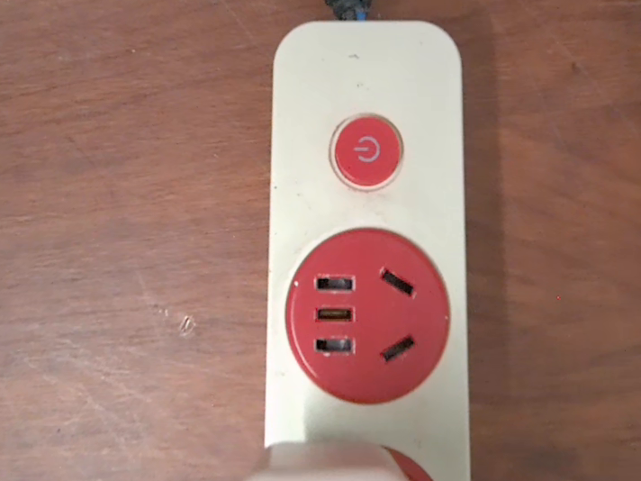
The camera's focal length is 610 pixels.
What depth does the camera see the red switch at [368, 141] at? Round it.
roughly 14 centimeters
